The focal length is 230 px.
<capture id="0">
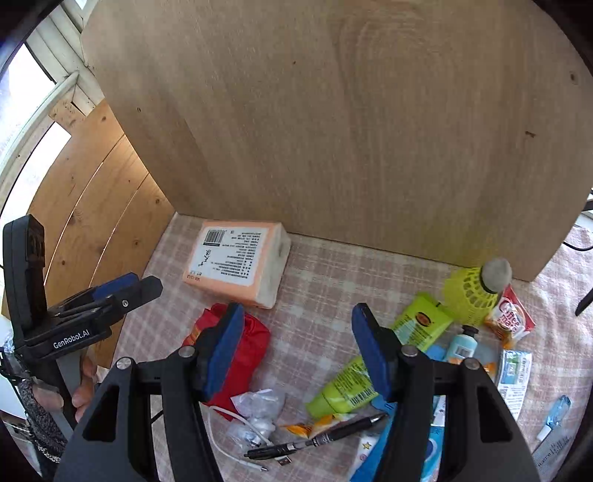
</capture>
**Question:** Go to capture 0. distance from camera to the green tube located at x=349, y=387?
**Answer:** In camera coordinates, the green tube located at x=349, y=387 has a depth of 16.6 cm.

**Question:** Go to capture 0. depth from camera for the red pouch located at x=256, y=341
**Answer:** The camera is separated from the red pouch located at x=256, y=341 by 20.6 cm.

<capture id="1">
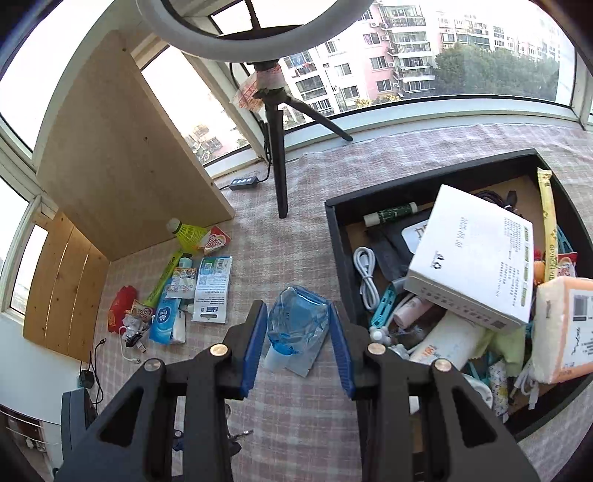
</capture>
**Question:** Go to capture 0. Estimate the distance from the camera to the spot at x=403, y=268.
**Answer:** The spot at x=403, y=268 has a depth from the camera of 21.5 cm.

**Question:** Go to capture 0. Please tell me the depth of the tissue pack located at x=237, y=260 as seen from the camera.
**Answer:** Seen from the camera, the tissue pack located at x=237, y=260 lies at a depth of 22.8 cm.

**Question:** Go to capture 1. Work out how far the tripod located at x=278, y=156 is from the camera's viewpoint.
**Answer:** Looking through the camera, the tripod located at x=278, y=156 is about 29.1 cm away.

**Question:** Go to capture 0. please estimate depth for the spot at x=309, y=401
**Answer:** The scene depth at the spot at x=309, y=401 is 17.5 cm.

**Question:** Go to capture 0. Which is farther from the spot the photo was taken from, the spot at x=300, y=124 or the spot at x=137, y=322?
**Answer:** Of the pair the spot at x=300, y=124 and the spot at x=137, y=322, the one farther out is the spot at x=137, y=322.

